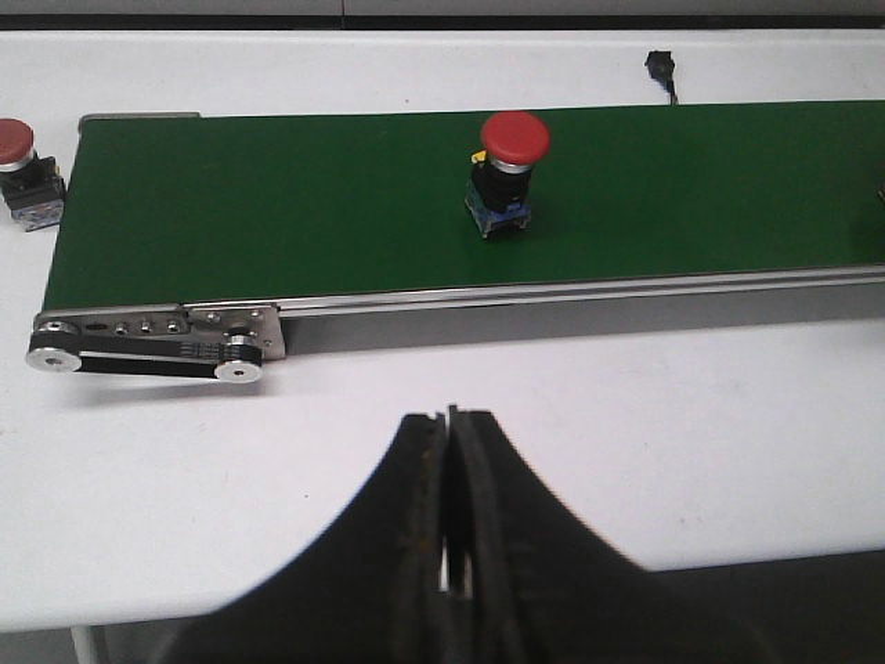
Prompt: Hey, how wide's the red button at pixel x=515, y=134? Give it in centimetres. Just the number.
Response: 3.7

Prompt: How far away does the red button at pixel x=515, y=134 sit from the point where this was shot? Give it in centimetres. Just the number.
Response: 36.6

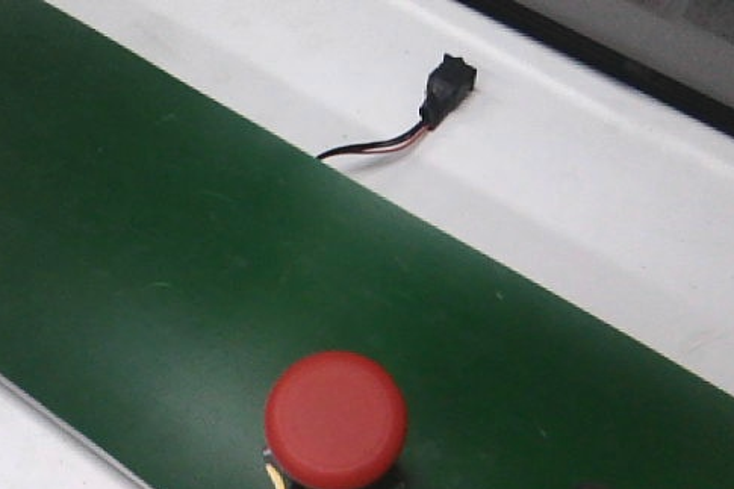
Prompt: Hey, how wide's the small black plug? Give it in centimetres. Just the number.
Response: 2.0

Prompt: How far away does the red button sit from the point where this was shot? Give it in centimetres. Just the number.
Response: 21.1

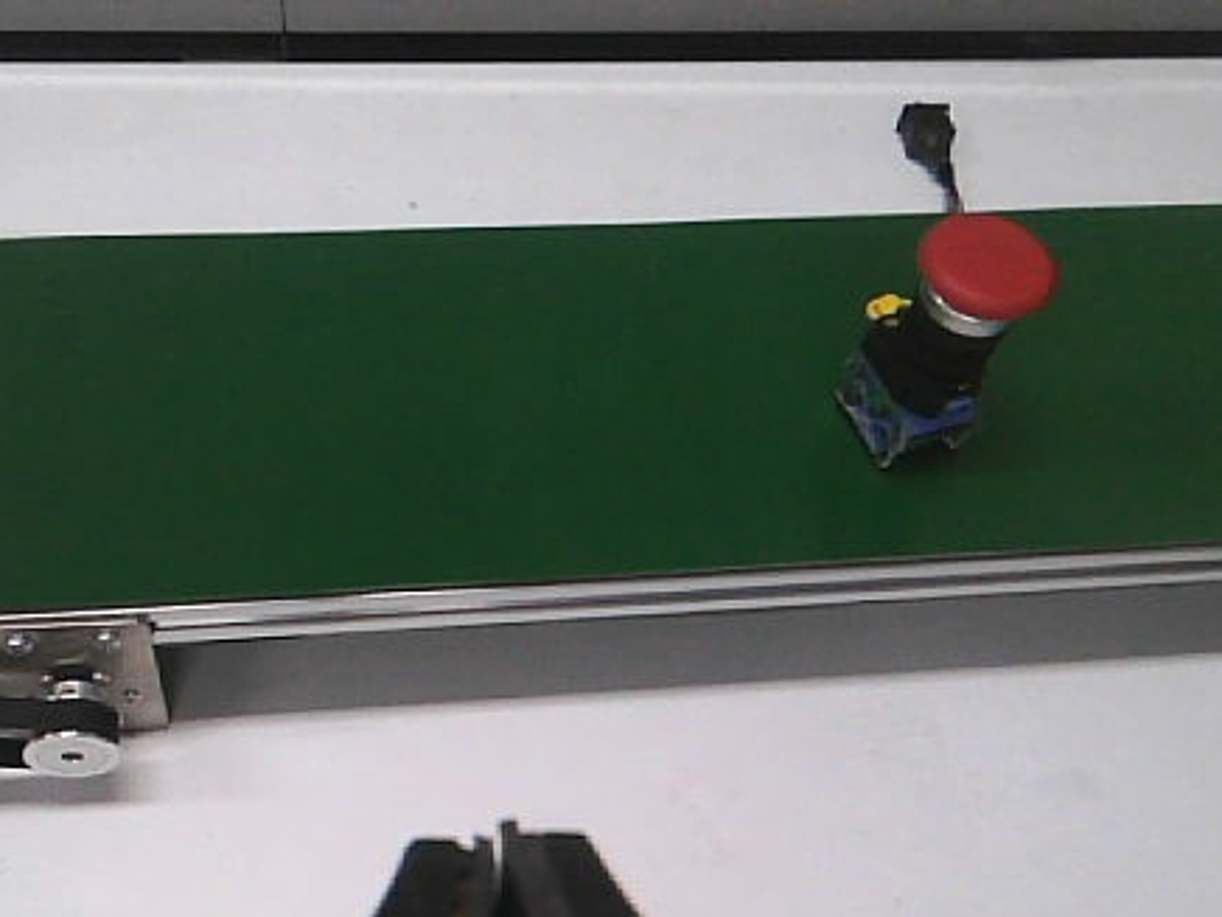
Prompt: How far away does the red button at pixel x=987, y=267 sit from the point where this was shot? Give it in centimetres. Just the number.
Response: 38.6

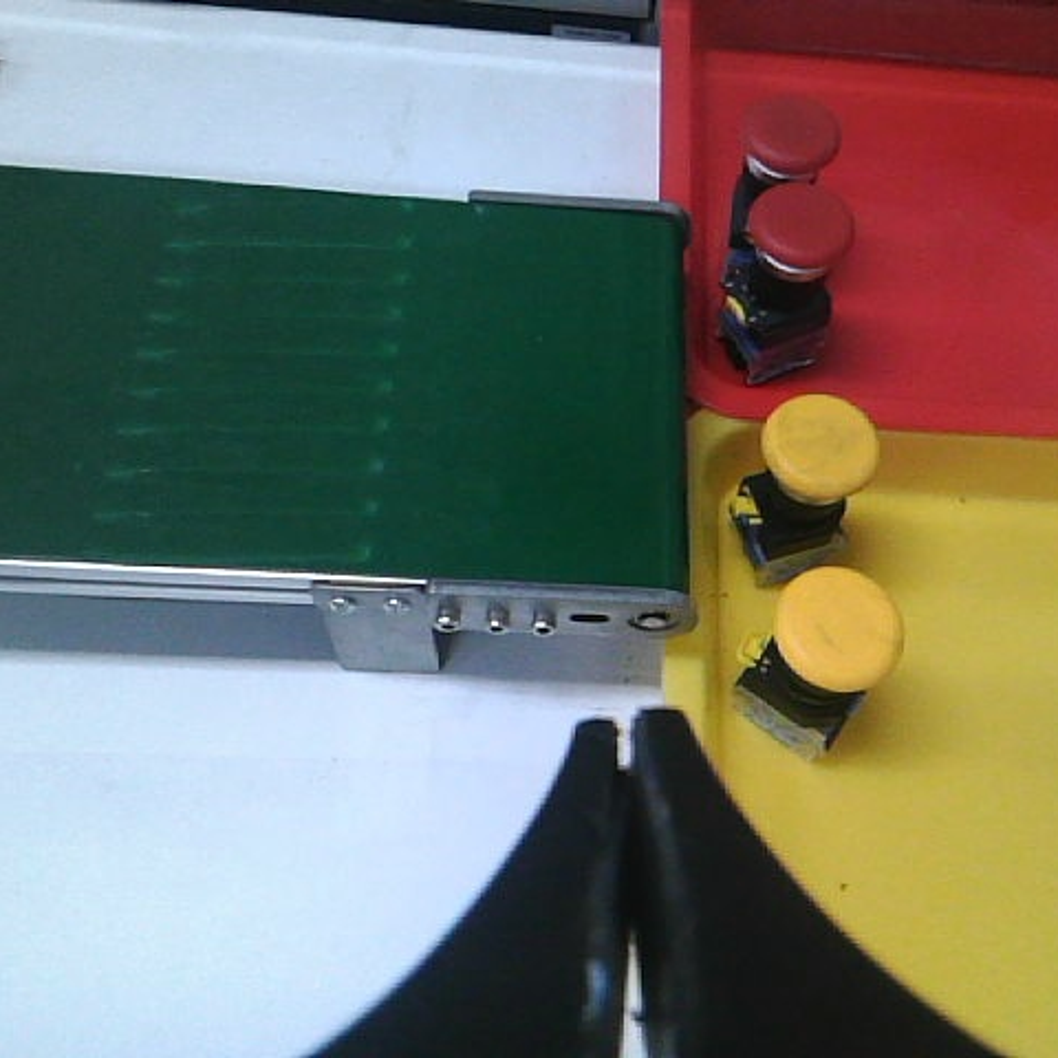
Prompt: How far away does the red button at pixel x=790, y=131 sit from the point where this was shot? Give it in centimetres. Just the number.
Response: 40.8

